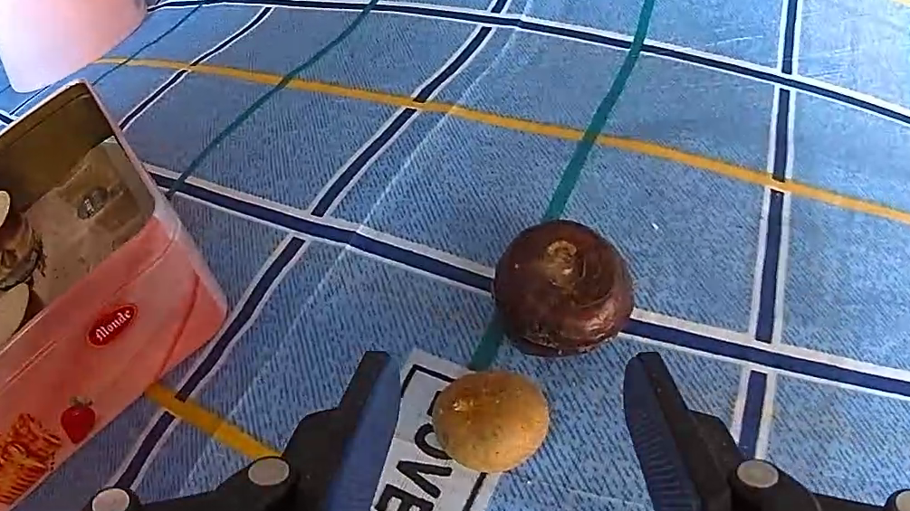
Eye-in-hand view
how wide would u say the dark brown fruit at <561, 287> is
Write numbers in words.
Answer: four centimetres
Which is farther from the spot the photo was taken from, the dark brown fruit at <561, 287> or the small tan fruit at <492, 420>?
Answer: the dark brown fruit
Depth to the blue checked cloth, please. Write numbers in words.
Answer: twenty-five centimetres
